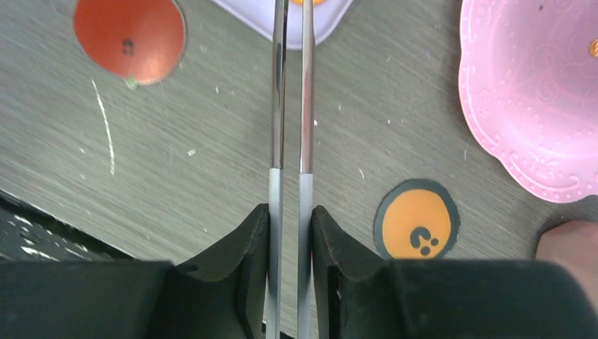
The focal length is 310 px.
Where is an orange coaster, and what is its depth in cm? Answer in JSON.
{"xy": [130, 31], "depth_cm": 24.1}
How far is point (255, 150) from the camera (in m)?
0.27
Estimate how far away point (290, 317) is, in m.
0.30
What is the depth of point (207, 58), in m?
0.25
